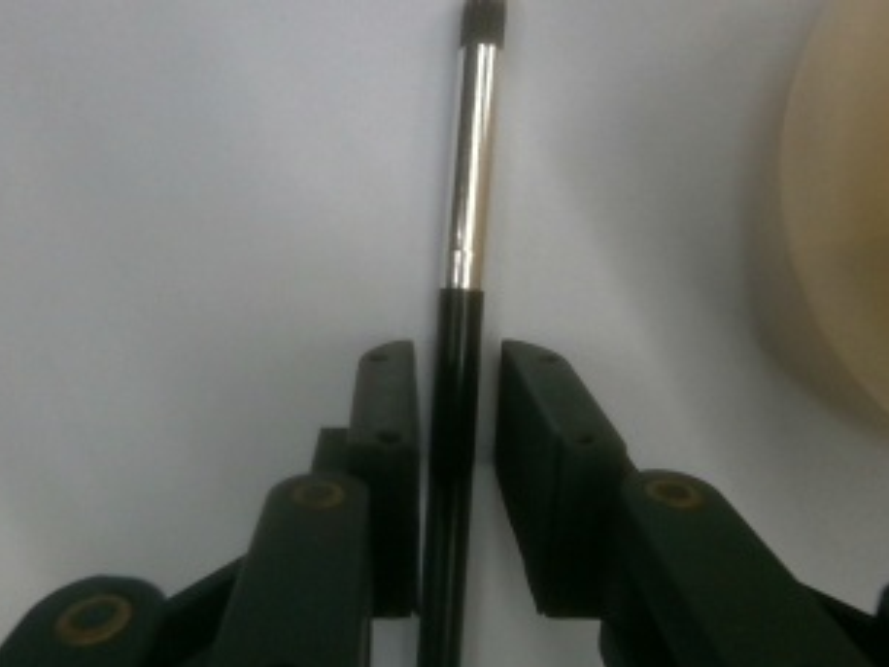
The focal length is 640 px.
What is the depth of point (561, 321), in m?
0.113
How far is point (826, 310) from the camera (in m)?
0.098
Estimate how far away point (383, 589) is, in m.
0.074
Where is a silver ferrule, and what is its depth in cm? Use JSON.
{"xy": [479, 80], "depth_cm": 11.0}
